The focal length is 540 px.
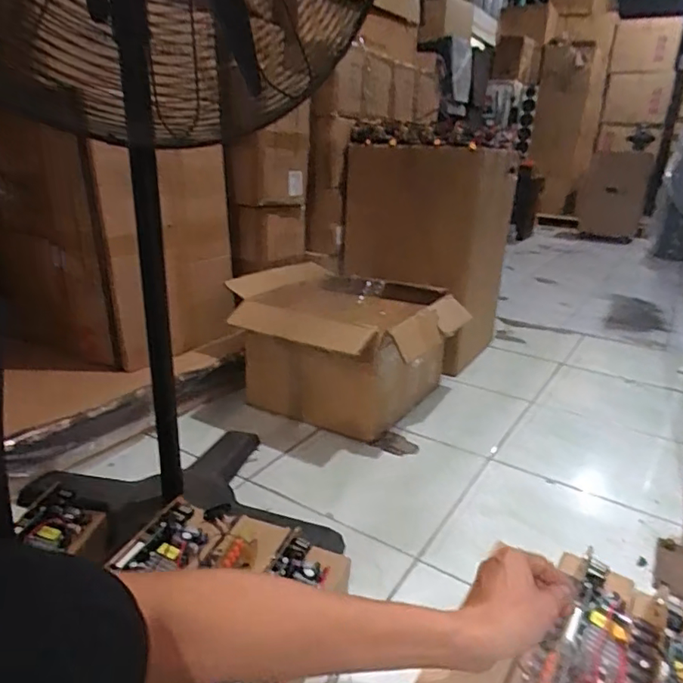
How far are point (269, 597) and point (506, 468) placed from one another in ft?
3.130

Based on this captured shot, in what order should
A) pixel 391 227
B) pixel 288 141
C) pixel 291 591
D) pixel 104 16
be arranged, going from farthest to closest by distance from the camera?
1. pixel 391 227
2. pixel 288 141
3. pixel 104 16
4. pixel 291 591

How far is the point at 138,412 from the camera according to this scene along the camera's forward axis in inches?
47.70

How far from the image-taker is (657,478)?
1.208 metres

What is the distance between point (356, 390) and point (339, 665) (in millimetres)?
925

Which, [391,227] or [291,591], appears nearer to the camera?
[291,591]

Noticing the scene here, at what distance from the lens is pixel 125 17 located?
722 mm

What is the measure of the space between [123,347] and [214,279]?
30.8 centimetres

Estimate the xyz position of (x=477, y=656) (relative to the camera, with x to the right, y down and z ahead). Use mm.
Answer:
(102, 236, 402)

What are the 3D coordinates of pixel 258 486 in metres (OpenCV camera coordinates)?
(-0.176, 0.308, 1.140)

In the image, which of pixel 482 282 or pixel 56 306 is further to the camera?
pixel 482 282

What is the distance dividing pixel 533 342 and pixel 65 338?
63.26 inches

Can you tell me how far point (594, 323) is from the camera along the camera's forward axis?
2.309 metres

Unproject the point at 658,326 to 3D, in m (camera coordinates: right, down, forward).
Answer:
(1.331, -0.065, 2.251)

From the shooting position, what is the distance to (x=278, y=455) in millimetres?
1220

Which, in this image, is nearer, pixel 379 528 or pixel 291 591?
pixel 291 591

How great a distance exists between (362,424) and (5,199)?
104.6 centimetres

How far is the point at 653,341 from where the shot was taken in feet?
6.933

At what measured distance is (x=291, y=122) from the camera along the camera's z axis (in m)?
1.457

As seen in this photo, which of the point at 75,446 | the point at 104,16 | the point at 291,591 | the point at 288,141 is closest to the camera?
the point at 291,591

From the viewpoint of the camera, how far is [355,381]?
1.295 meters

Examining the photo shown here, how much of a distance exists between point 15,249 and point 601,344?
6.468ft

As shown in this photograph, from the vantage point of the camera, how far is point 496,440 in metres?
1.318
